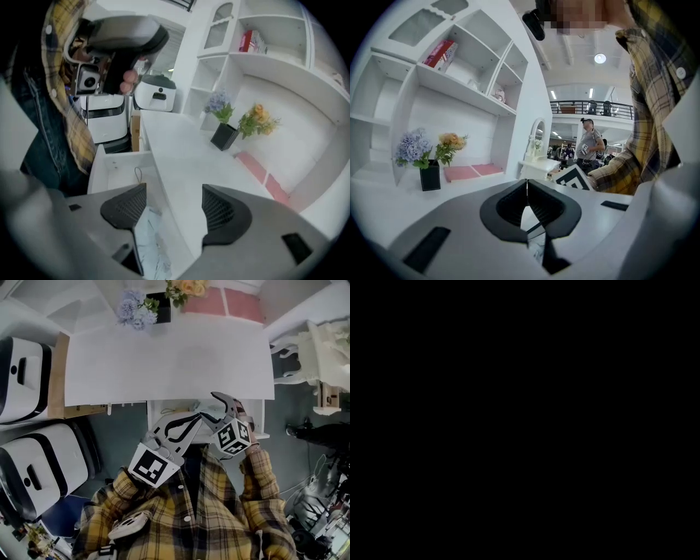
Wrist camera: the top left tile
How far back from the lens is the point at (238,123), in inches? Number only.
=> 19.5
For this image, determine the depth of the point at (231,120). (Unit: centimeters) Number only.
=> 54.5
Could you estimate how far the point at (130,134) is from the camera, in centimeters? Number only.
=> 107.8
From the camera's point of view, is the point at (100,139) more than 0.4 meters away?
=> Yes.
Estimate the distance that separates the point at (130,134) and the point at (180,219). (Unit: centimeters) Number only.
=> 117.8
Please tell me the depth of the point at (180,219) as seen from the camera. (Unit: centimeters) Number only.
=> 13.1
